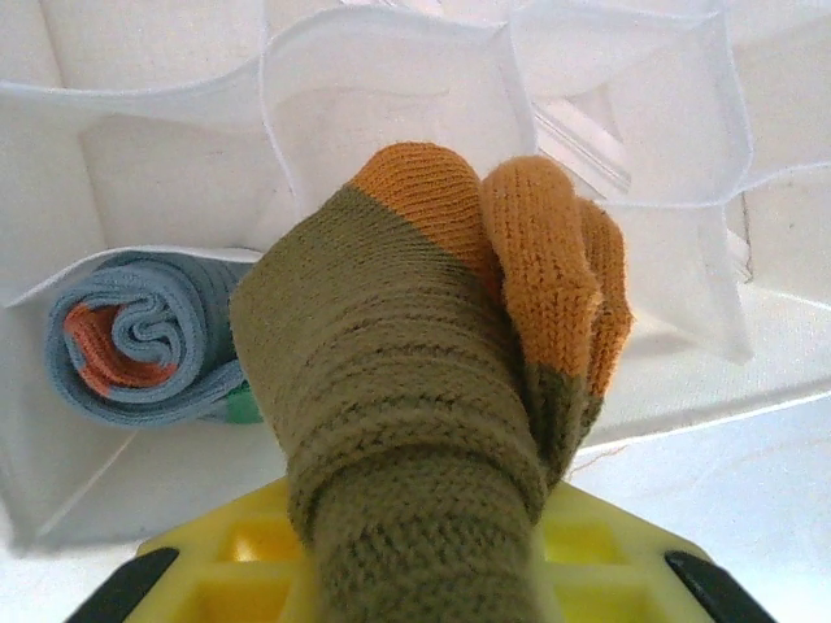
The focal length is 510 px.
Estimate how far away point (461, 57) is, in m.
0.16
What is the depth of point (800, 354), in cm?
19.2
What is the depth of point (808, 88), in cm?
18.1
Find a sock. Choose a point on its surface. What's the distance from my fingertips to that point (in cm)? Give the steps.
Where the fingertips would meet: at (420, 493), depth ≈ 9.4 cm
Sock: at (558, 245), depth ≈ 7.6 cm
Ahead = object depth - fingertip depth = 7.6 - 9.4 = -1.8 cm
Right of the fingertips ≈ 2.0 cm
Down from the fingertips ≈ -4.3 cm
Total distance = √(ahead² + right² + down²) = √((-1.8)² + 2.0² + (-4.3)²) = 5.1 cm
